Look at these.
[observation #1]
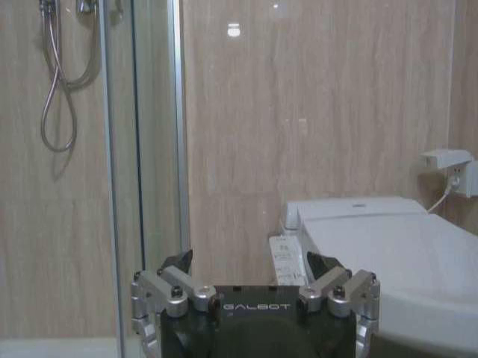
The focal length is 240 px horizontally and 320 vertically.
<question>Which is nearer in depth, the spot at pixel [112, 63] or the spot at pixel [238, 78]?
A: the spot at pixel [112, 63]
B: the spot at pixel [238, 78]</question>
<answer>A</answer>
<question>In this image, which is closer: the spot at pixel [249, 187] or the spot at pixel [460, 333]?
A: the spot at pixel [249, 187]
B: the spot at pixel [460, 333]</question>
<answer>B</answer>
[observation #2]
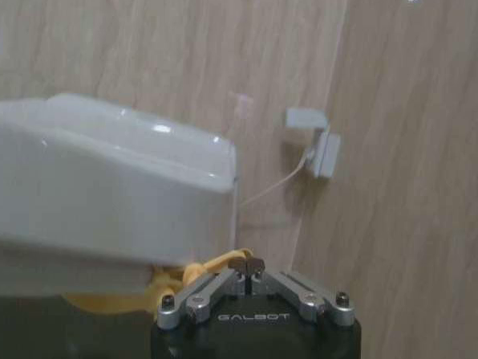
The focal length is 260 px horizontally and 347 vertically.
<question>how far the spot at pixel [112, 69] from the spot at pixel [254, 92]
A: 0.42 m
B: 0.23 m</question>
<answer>A</answer>
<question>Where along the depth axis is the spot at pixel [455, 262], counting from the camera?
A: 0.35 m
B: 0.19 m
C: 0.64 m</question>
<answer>A</answer>
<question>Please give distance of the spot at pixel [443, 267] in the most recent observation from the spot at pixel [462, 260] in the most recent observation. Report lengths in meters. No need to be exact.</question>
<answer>0.03 m</answer>
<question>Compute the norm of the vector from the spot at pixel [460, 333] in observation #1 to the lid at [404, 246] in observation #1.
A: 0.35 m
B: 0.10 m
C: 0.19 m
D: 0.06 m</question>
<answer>C</answer>
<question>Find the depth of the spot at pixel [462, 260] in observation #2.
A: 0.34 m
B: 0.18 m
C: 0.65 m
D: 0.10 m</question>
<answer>A</answer>
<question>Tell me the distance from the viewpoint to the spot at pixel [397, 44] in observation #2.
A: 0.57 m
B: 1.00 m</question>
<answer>A</answer>
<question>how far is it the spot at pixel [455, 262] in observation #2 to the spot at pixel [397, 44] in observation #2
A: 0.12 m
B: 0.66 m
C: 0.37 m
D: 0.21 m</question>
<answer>C</answer>
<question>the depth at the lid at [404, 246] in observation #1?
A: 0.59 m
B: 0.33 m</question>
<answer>A</answer>
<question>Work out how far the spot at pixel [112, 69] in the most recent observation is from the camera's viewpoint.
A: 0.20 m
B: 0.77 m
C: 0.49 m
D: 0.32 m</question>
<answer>B</answer>
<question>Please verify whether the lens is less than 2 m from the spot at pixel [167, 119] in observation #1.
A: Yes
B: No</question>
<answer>A</answer>
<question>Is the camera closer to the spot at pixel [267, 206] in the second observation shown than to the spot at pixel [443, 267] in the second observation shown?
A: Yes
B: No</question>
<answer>B</answer>
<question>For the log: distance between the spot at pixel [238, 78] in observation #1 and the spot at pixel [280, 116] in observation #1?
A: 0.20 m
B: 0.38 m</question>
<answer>A</answer>
